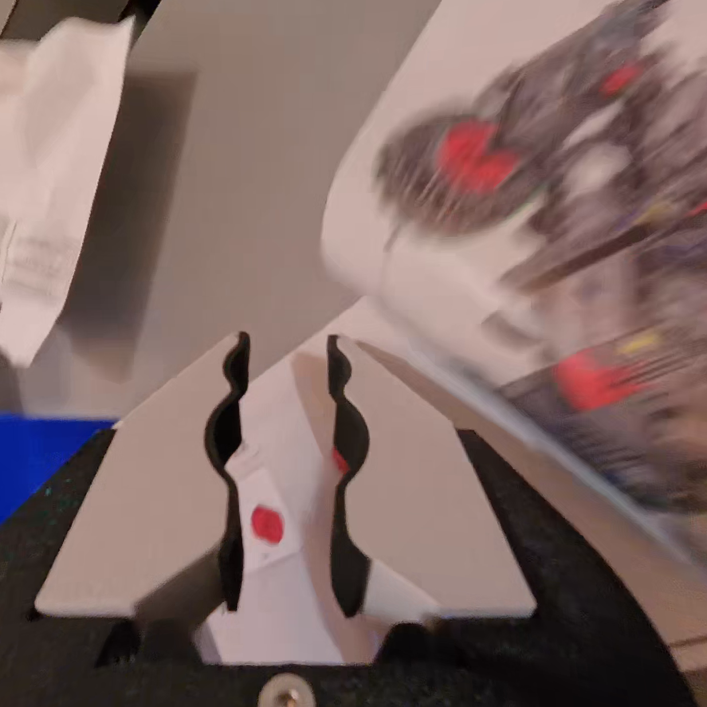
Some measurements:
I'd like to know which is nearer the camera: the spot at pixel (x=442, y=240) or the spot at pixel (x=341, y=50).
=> The spot at pixel (x=442, y=240).
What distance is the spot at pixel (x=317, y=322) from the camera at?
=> The depth is 0.172 metres.
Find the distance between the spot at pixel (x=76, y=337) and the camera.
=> The camera is 0.232 metres from the spot at pixel (x=76, y=337).
